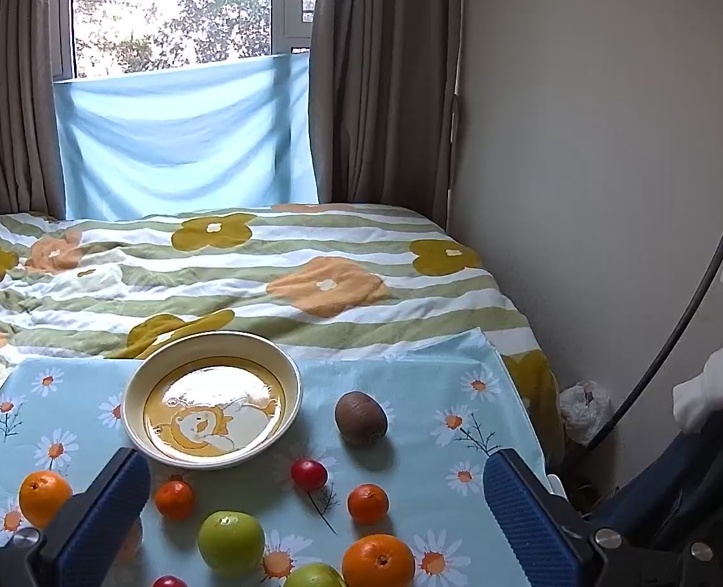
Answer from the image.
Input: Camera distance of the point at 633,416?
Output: 0.687 meters
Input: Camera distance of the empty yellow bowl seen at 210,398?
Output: 0.409 meters
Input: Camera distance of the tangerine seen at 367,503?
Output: 0.302 meters
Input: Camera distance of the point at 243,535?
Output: 0.246 meters
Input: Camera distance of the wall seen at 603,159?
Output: 0.769 meters
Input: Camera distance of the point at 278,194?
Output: 1.665 meters
